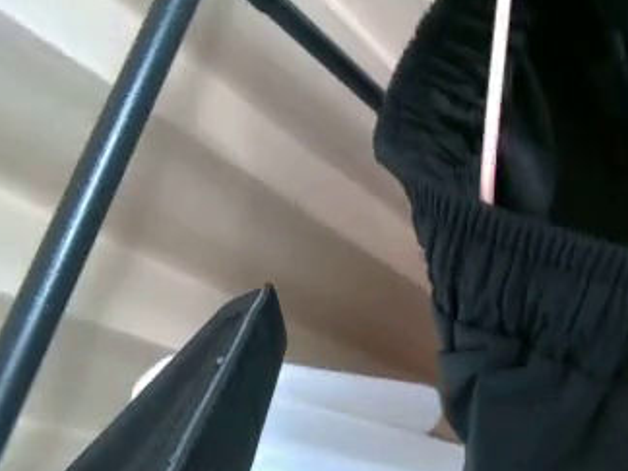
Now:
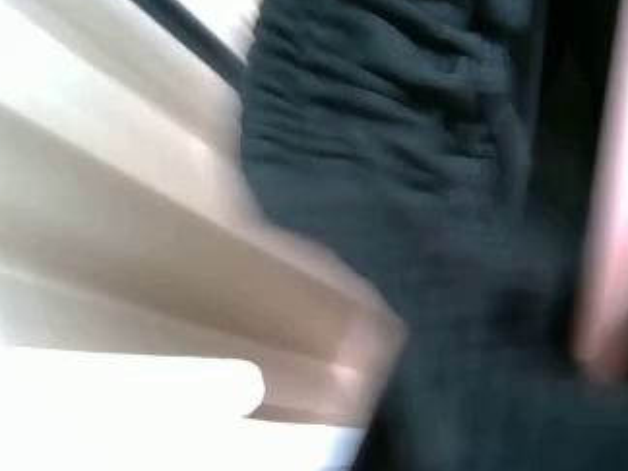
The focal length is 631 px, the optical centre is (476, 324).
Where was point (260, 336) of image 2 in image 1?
[435, 376]
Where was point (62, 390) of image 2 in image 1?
[300, 392]
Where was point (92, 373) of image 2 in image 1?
[319, 382]
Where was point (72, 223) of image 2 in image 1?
[304, 275]
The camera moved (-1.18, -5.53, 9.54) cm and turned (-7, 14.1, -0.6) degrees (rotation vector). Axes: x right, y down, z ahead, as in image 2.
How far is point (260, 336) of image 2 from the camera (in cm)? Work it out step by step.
Match in image 1: (435, 376)
Lens distortion: small
Corrected for the turn = (435, 376) rotated by (7, -14.1, 0.6) degrees = (273, 298)
Parallax in y = 298 - 336 = -38 px
Pixels from centre = 298 - 324 = -26 px
Depth = (focal length * move down - pixels from centre * move ahead) / parallax = (631 * (-5.53) - (-26) * 9.54) / (-38) = (-3489.43 - (-248.04)) / (-38) = -3241.39 / (-38) = 85.3 cm
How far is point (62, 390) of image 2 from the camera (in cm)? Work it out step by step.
Match in image 1: (300, 392)
Lens distortion: small
Corrected for the turn = (300, 392) rotated by (7, -14.1, 0.6) degrees = (117, 314)
Parallax in y = 314 - 390 = -76 px
Pixels from centre = 314 - 324 = -10 px
Depth = (focal length * move down - pixels from centre * move ahead) / parallax = (631 * (-5.53) - (-10) * 9.54) / (-76) = (-3489.43 - (-95.4)) / (-76) = -3394.03 / (-76) = 44.7 cm
